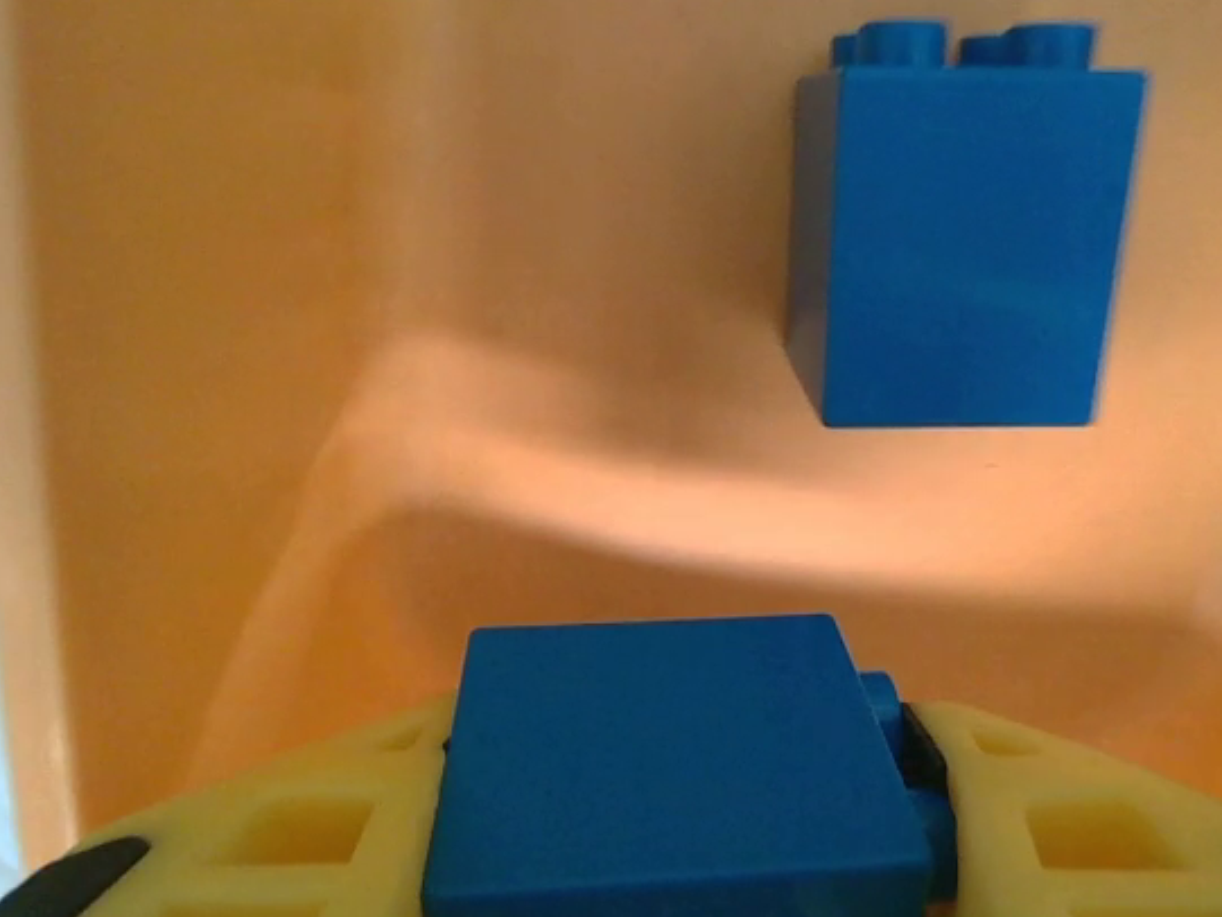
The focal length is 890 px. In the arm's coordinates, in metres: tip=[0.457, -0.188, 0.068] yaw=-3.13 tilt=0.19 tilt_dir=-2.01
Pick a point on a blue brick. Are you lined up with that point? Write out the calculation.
Blue brick: pixel (671, 782)
Going straight down, the gripper lands at: (671, 560)
Error right in the image ~ -0.004 m
Error up in the image ~ 0.013 m (measured in the arm's xy plane; from this camera angle, the point appears below the landing spot)
Image right, in the arm's axes = (cos(yaw), sin(yaw)) = (cos(-3.13), sin(-3.13)) = (-1.000, -0.012)
Image up, in the arm's axes = (-sin(yaw), cos(yaw)) = (0.012, -1.000)
Move = error right * image right + error up * image up = -0.004 * (-1.000, -0.012) + 0.013 * (0.012, -1.000) = (0.004, -0.013) m
New position = tip + move = (0.457, -0.188) + (0.004, -0.013) = (0.461, -0.201) m
Length of the move = sqrt(0.004**2 + (-0.013)**2) = 0.014 m
Lined up (within 0.02 m)? 0.014 < 0.02, so yes
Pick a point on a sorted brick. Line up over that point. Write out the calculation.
Sorted brick: pixel (965, 249)
Going straight down, the gripper lands at: (671, 560)
Error right in the image ~ 0.030 m
Error up in the image ~ 0.051 m
Image right, in the arm's axes = (cos(yaw), sin(yaw)) = (cos(-3.13), sin(-3.13)) = (-1.000, -0.012)
Image up, in the arm's axes = (-sin(yaw), cos(yaw)) = (0.012, -1.000)
Move = error right * image right + error up * image up = 0.030 * (-1.000, -0.012) + 0.051 * (0.012, -1.000) = (-0.029, -0.051) m
New position = tip + move = (0.457, -0.188) + (-0.029, -0.051) = (0.428, -0.239) m
Length of the move = sqrt((-0.029)**2 + (-0.051)**2) = 0.059 m
Lined up before the move (within 0.02 m)? 0.059 >= 0.02, so no
